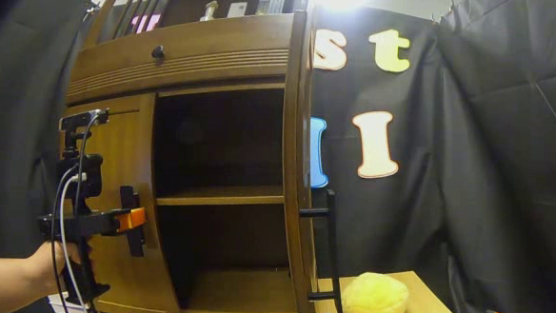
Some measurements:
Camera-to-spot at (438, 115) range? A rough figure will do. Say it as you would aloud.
One thousand one hundred eighty-nine millimetres

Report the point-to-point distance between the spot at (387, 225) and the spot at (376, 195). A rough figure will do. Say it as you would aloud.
One hundred sixty millimetres

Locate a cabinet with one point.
(197, 60)

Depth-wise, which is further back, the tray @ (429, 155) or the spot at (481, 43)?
Not in the image

